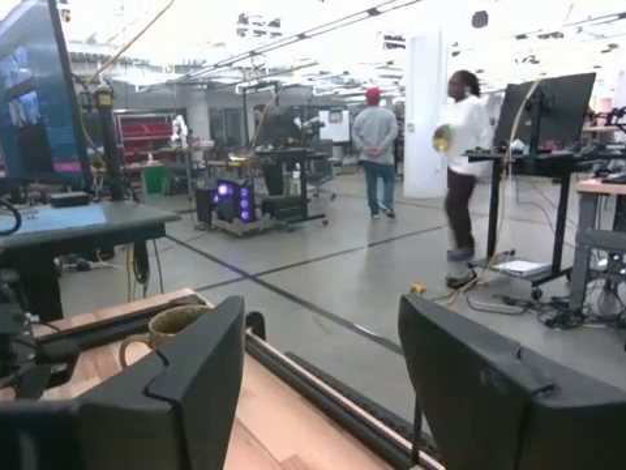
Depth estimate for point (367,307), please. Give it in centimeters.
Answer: About 269 cm from the camera.
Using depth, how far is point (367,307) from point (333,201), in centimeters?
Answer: Around 301 cm, point to point.
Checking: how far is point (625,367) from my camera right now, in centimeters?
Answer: Its depth is about 207 cm.
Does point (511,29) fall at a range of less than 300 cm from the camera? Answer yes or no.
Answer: No.
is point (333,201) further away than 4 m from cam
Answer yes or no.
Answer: Yes.
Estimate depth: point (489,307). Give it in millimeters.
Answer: Estimated at 2668 mm.
